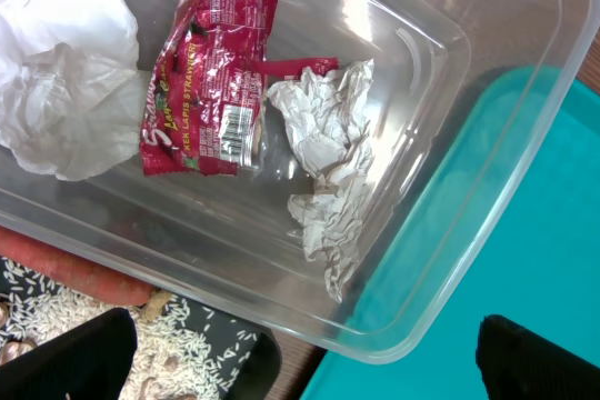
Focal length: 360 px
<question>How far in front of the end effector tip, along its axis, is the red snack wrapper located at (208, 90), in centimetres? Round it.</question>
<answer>14</answer>
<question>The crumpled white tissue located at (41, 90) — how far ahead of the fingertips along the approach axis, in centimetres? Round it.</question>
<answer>9</answer>
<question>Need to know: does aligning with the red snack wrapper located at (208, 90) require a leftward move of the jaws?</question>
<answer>Yep.</answer>
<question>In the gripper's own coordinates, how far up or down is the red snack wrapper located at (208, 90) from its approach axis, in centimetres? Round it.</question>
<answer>up: 4</answer>
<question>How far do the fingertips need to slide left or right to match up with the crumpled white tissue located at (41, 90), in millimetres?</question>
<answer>left: 113</answer>
